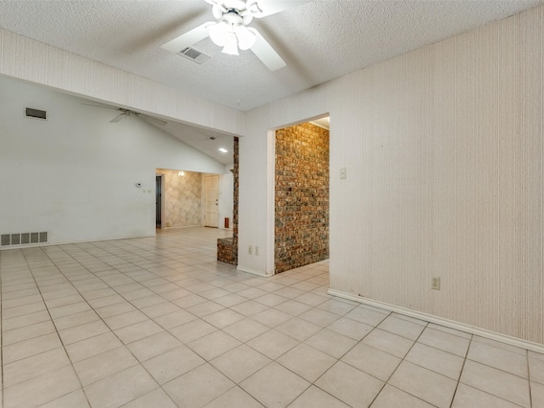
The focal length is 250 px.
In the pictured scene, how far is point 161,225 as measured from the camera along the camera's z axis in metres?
9.95

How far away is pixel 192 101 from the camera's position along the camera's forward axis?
11.5 ft

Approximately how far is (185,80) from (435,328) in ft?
12.4

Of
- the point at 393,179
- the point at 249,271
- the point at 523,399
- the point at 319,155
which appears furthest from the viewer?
the point at 319,155

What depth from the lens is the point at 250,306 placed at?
2740 millimetres

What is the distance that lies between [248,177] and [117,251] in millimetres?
3723

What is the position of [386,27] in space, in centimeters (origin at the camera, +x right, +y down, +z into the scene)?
(98, -151, 213)

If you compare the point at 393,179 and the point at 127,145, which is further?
the point at 127,145

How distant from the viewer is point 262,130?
395cm

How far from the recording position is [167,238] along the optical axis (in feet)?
25.1

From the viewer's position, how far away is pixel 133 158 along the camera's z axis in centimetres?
761

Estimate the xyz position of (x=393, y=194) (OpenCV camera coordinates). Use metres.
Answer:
(1.29, -0.10, 2.65)

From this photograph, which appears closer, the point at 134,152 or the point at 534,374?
the point at 534,374

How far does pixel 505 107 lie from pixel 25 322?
182 inches

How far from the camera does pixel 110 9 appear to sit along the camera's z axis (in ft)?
6.49

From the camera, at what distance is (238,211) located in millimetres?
4316

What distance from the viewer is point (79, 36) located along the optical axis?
2324mm

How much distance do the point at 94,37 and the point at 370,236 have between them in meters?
3.37

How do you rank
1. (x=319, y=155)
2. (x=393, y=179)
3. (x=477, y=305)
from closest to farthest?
(x=477, y=305) < (x=393, y=179) < (x=319, y=155)

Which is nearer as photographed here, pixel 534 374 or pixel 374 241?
pixel 534 374

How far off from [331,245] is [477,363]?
166 cm

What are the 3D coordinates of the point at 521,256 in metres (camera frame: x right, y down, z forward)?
(2.00, 0.42, 1.98)

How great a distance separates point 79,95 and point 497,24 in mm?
3947
